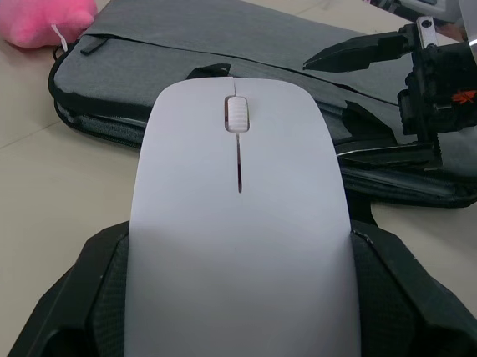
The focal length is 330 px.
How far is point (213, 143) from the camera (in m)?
0.088
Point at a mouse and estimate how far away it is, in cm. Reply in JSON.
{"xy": [241, 306], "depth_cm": 7.2}
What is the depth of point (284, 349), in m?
0.070
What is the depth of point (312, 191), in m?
0.082
